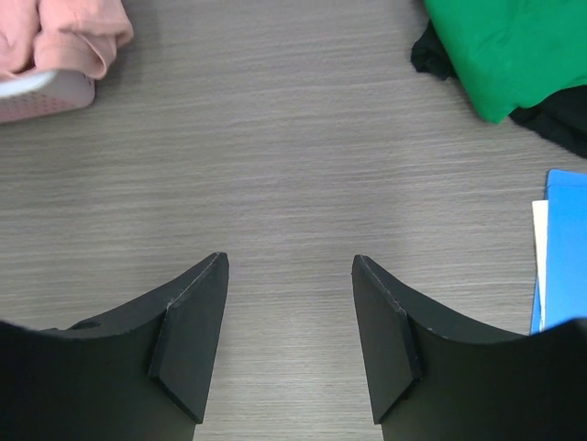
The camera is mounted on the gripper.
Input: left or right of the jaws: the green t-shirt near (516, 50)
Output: right
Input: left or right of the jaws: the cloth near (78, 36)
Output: left
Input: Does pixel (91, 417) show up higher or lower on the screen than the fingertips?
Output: lower
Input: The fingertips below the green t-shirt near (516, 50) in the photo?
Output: yes
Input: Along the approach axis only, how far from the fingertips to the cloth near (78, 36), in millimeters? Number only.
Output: 244
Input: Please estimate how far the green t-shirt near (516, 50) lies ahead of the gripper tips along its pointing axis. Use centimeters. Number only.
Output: 23.5
